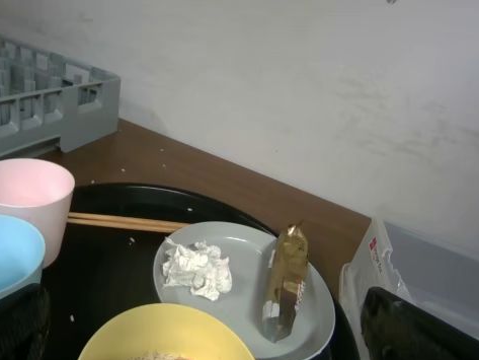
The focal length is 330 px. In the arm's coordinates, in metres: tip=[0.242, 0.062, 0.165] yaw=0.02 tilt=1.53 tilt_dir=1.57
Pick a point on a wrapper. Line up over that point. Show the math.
Wrapper: at (285, 279)
Going straight down, the gripper lands: below the picture
Error right in the picture ≈ 0.112 m
Error up in the picture ≈ 0.168 m
Picture right, in the arm's axes = (cos(yaw), sin(yaw)) = (cos(0.02), sin(0.02)) = (1.000, 0.020)
Picture up, in the arm's axes = (-sin(yaw), cos(yaw)) = (-0.020, 1.000)
Move = error right · picture right + error up · picture up = 0.112 · (1.000, 0.020) + 0.168 · (-0.020, 1.000) = (0.109, 0.170) m
Target = tip + move = (0.242, 0.062) + (0.109, 0.170) = (0.351, 0.232) m
Distance to move = √(0.109² + 0.170²) = 0.202 m
Lined up already (within 0.02 m)? 0.202 ≥ 0.02, so no
